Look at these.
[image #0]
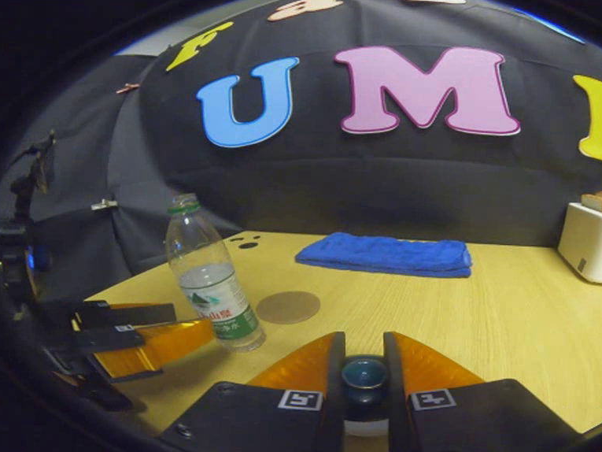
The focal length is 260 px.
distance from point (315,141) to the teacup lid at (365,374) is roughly 57.5 cm
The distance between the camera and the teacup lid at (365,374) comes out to 9.2 cm.
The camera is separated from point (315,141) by 57.9 cm.
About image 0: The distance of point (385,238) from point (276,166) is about 35.3 cm.
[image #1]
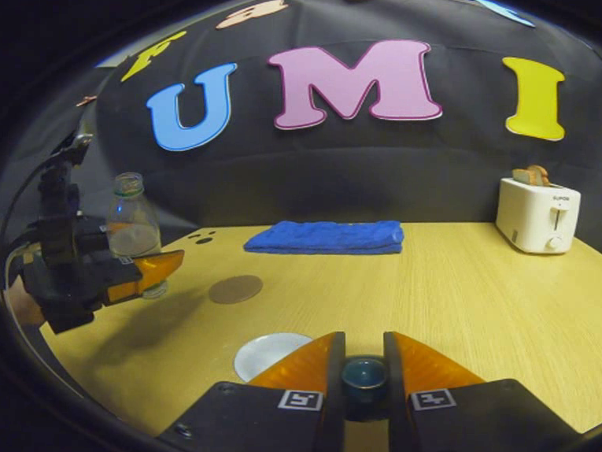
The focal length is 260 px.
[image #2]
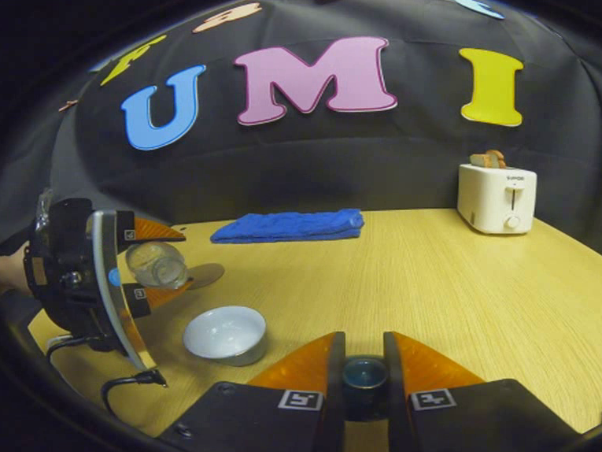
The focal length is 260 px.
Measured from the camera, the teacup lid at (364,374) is 9.3 cm away.
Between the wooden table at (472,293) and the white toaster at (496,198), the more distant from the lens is the white toaster.
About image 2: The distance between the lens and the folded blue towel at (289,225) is 62.0 cm.
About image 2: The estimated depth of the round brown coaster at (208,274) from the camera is 45.8 cm.
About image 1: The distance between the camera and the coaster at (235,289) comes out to 44.2 cm.
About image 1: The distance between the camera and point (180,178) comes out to 75.1 cm.
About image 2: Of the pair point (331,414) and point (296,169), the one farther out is point (296,169).
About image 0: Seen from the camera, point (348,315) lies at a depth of 34.0 cm.
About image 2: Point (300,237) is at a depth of 56.7 cm.
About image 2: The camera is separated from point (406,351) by 10.1 cm.
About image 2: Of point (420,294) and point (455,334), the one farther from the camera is point (420,294).
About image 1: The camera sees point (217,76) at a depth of 56.9 cm.
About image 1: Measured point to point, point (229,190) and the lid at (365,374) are 70.8 cm apart.
